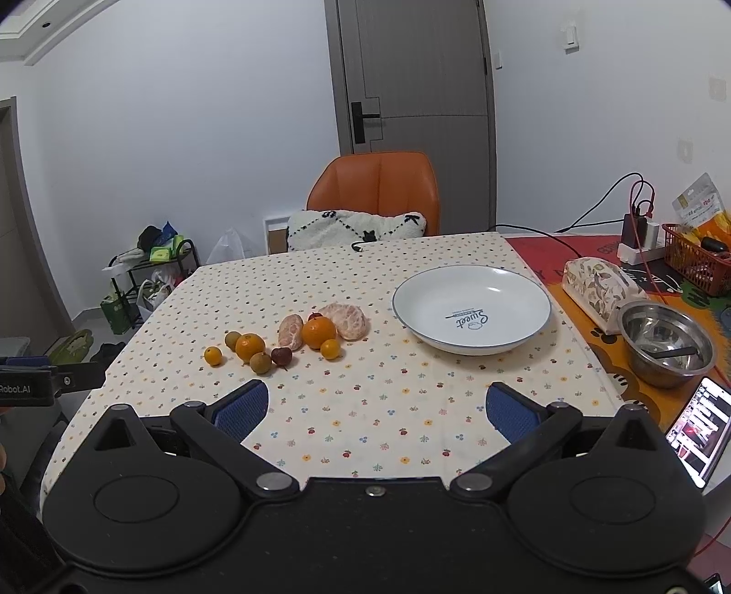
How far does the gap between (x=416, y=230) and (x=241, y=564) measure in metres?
1.014

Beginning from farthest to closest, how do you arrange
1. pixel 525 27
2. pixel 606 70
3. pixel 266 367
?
pixel 525 27, pixel 606 70, pixel 266 367

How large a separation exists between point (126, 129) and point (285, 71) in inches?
43.06

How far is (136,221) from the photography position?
5.952ft

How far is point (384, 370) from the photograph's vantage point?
37.8 centimetres

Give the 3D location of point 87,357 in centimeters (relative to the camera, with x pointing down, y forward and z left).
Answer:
(39.1, 171.0, 199.2)

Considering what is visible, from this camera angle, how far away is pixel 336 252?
71.8cm

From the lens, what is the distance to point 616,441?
0.202ft

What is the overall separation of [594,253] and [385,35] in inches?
62.81

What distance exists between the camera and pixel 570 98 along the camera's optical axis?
92.7 cm

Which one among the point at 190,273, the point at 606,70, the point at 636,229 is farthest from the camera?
the point at 190,273

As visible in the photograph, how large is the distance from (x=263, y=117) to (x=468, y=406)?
184.7 centimetres

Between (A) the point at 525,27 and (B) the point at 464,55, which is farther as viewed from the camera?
(B) the point at 464,55

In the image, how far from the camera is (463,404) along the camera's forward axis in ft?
1.055

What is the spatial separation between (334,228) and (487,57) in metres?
1.418

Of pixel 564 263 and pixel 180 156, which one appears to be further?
pixel 180 156

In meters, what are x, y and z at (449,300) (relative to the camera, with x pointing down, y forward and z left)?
(-0.002, 0.482, -0.106)

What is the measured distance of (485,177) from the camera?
1.831 m

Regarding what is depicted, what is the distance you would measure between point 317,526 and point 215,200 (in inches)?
82.67

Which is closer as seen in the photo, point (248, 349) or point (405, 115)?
point (248, 349)

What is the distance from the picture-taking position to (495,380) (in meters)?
0.344

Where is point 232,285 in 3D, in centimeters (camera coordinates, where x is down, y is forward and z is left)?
(-3.1, 62.3, 27.8)

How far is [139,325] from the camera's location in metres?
1.963
